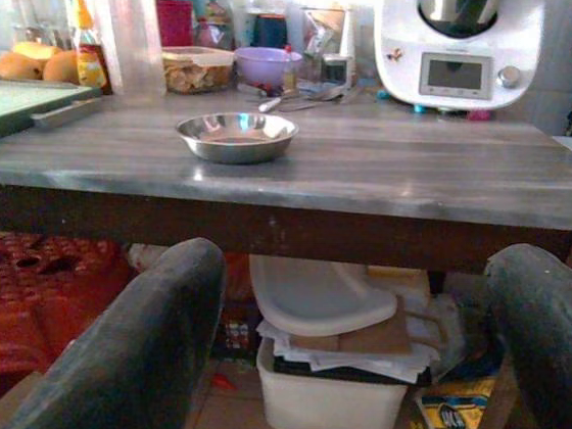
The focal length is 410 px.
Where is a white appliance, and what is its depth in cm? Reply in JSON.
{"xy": [462, 49], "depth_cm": 72.7}
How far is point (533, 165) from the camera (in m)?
0.51
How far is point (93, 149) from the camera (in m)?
0.47
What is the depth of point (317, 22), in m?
0.89
